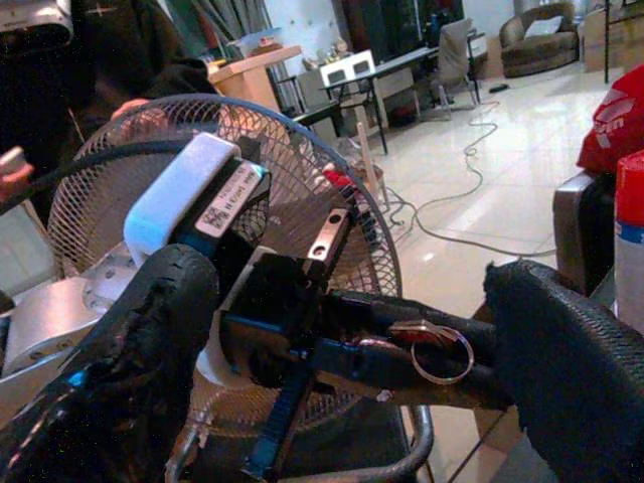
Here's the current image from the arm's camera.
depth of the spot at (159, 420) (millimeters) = 68
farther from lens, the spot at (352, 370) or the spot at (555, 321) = spot at (352, 370)
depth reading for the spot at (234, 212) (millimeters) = 122
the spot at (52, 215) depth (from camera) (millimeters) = 381
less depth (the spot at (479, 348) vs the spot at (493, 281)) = spot at (493, 281)
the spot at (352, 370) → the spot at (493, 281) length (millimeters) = 65
